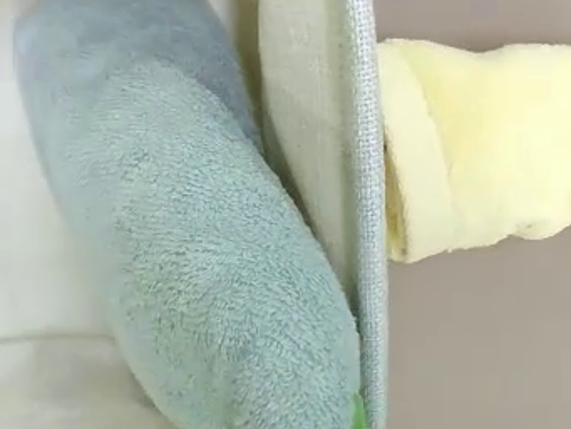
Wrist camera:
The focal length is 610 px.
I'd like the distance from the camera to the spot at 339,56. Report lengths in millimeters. about 150 millimeters
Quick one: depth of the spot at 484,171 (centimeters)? about 22.9 centimeters
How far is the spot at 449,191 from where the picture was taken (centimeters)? about 23.2 centimeters
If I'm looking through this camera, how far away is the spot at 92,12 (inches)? about 8.7 inches
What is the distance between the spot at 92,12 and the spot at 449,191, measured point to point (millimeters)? about 156 millimeters
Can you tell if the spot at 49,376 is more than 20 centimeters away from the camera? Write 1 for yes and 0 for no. 1
